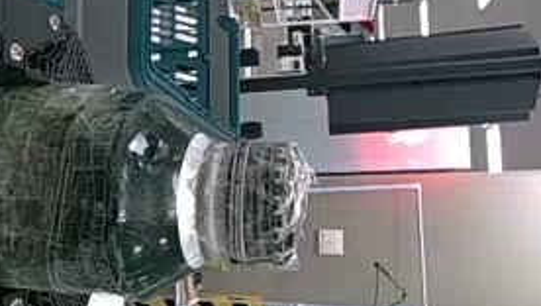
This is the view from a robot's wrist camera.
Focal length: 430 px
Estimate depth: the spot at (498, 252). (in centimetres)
It's roughly 207.1 centimetres from the lens.
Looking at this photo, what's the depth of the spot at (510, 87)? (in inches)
Approximately 59.1 inches.
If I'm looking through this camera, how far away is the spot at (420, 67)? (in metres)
Looks like 1.469 metres.
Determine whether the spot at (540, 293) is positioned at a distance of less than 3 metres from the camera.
yep
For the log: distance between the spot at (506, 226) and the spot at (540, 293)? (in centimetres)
roughly 33.7 centimetres
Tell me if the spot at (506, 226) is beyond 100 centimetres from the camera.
yep
